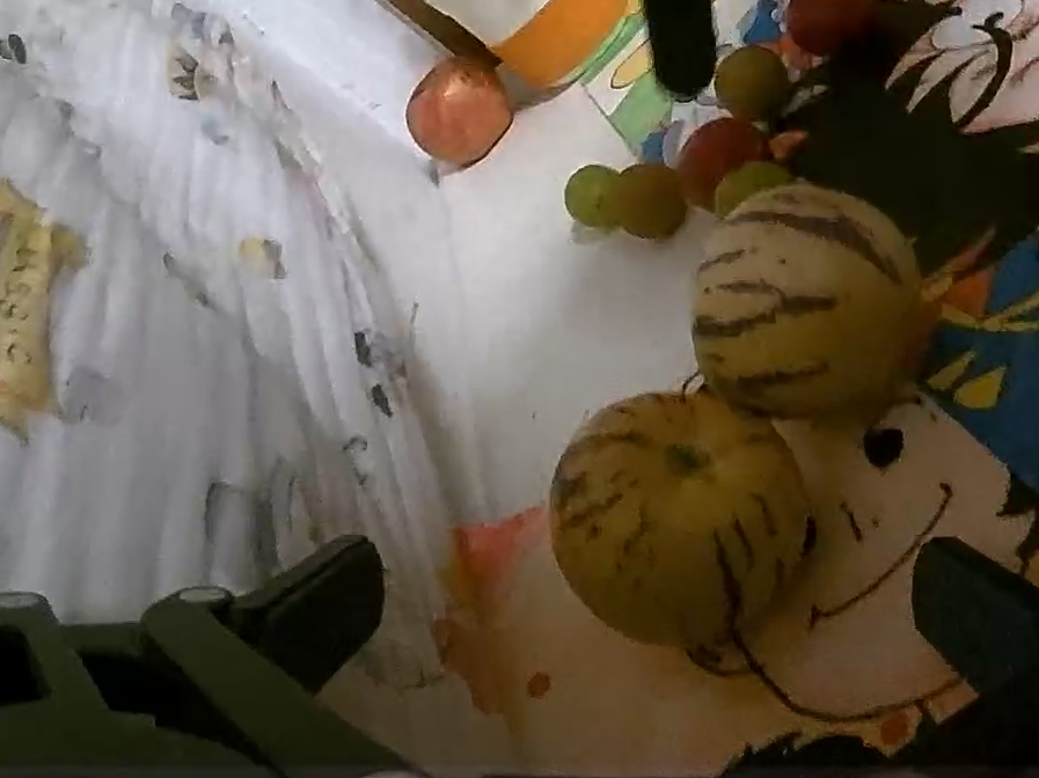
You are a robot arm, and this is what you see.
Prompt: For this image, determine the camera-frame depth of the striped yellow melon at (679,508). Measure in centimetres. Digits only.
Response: 15.7

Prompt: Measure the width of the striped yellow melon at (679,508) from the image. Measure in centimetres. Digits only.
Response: 5.0

